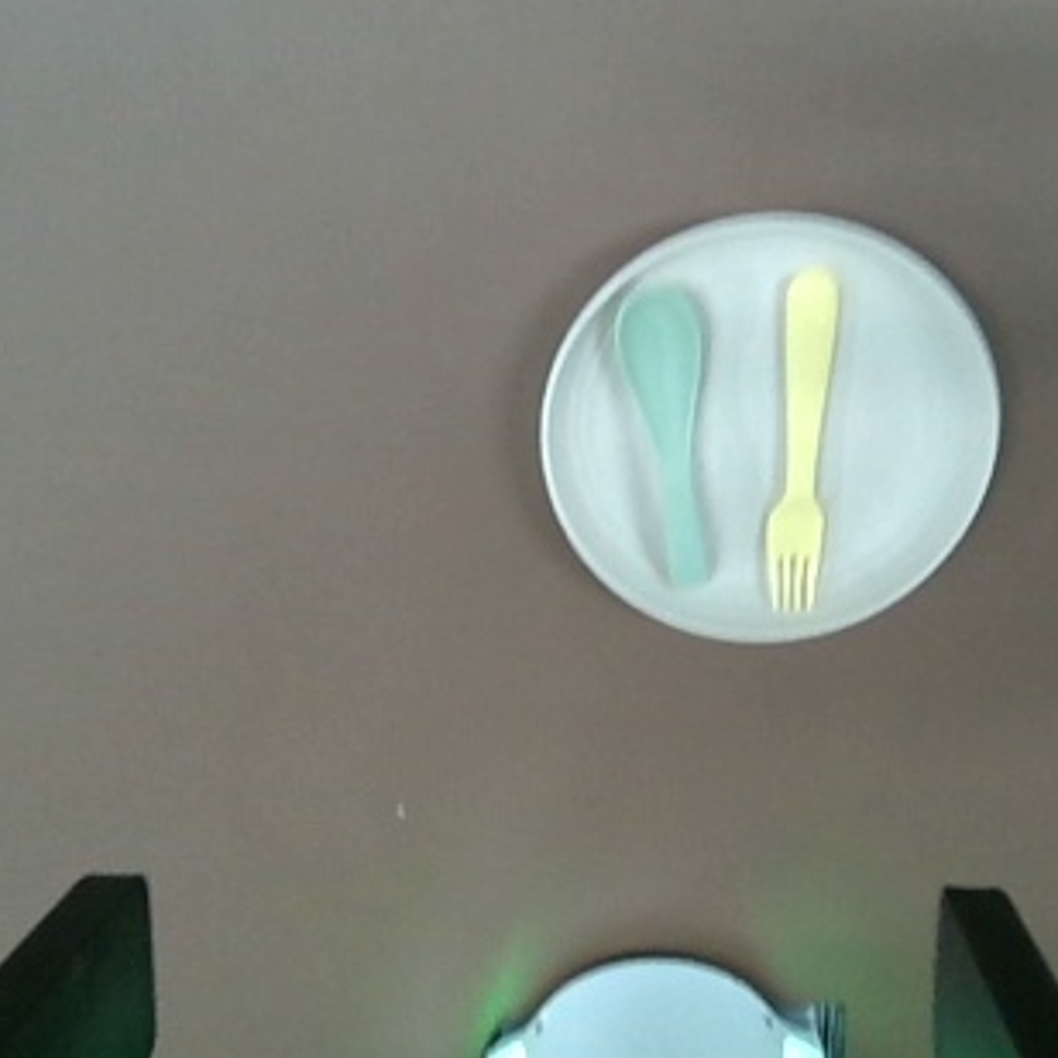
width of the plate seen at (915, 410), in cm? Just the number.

20.3

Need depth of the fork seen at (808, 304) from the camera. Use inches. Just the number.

22.5

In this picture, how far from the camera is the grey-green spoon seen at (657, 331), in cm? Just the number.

57.5

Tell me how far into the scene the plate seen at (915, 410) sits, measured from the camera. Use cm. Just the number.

59.5

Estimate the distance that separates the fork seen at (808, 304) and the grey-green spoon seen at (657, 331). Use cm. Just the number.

6.6

